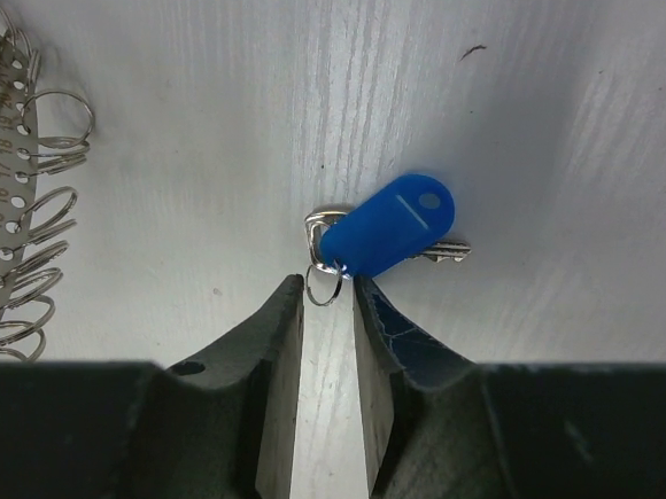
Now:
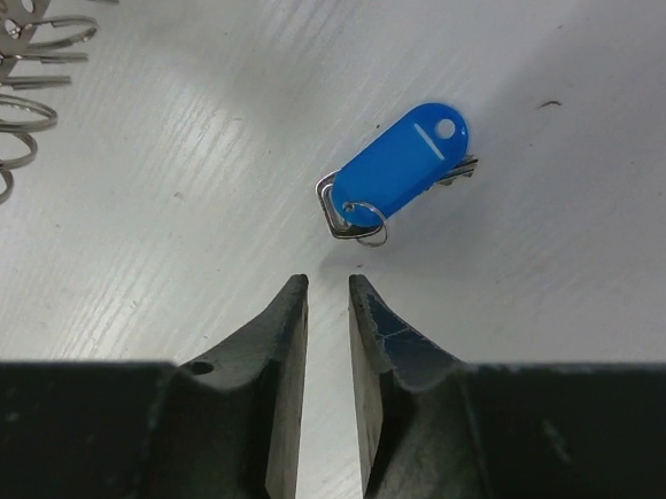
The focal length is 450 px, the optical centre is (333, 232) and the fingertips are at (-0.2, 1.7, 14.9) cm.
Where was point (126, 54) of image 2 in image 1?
[106, 196]
